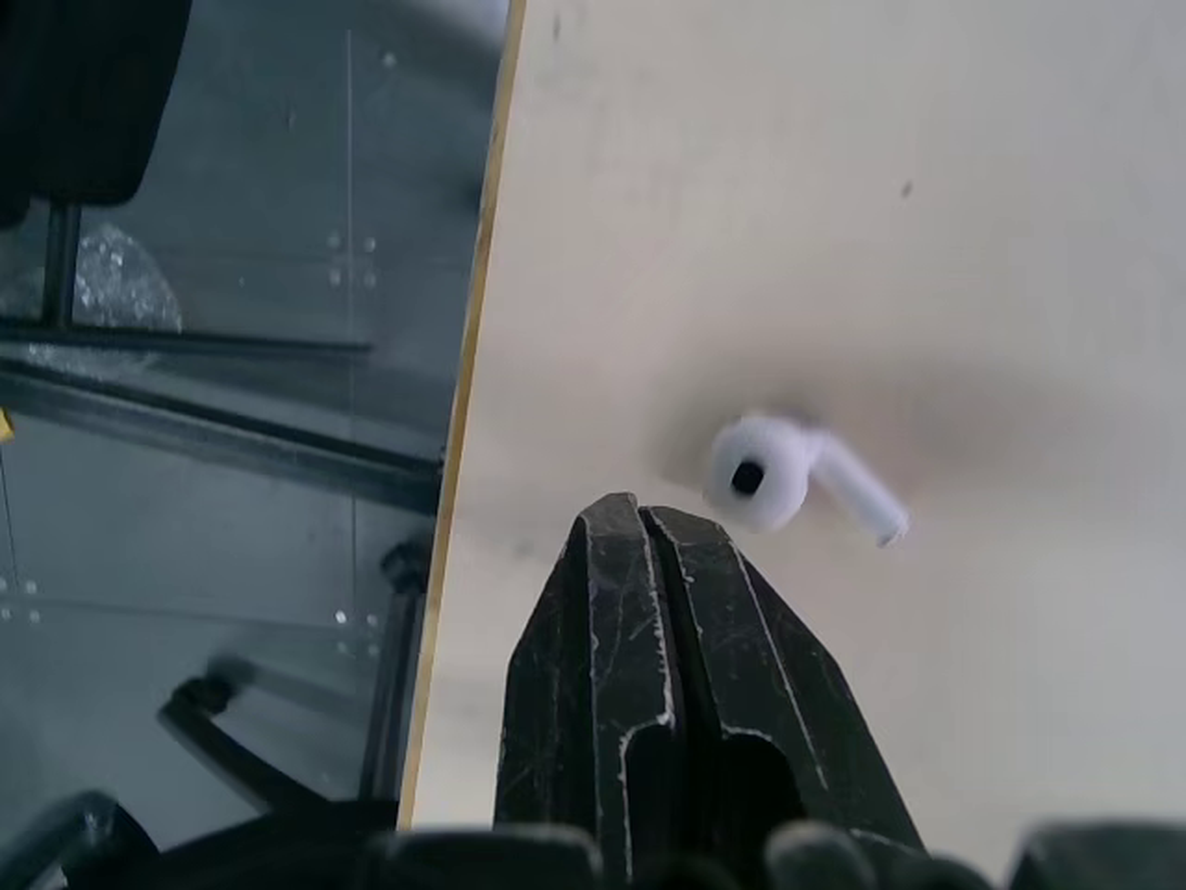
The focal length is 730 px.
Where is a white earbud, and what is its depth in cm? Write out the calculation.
Location: (764, 462)
Endpoints: (710, 467), (884, 486)
Size in pixels = sqrt((884 - 710)**2 + (486 - 467)**2) = 175 px
Physical size ~ 2.5 cm
Depth = focal length * physical size / size in pixels = 730 * 2.5 / 175 = 10.4 cm
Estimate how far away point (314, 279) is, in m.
0.836
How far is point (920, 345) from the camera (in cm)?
10.4
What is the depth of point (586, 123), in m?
0.104
